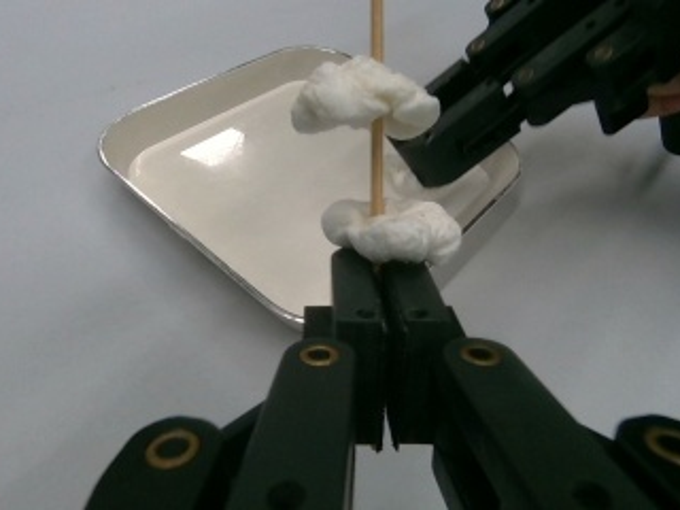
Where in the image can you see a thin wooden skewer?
(377, 158)

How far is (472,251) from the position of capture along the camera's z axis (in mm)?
197

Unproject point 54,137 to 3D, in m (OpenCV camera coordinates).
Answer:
(-0.137, -0.057, 0.215)

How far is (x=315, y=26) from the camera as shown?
1.076ft

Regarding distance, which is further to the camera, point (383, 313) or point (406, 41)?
point (406, 41)

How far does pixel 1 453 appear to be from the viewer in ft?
0.40

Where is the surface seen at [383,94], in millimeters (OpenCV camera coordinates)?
(9, -32, 92)

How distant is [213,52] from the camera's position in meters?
0.29

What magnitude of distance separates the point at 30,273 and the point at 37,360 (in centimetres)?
3.8

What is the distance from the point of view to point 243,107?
0.24 m

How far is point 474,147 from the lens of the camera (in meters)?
0.17

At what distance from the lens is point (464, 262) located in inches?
7.57

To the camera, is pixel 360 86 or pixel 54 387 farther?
pixel 54 387

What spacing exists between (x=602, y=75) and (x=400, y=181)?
0.291 feet

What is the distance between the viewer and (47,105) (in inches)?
9.09

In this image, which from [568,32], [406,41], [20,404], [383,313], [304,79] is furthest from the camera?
[406,41]

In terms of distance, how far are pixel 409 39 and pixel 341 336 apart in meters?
0.31

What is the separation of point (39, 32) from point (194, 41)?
0.312ft
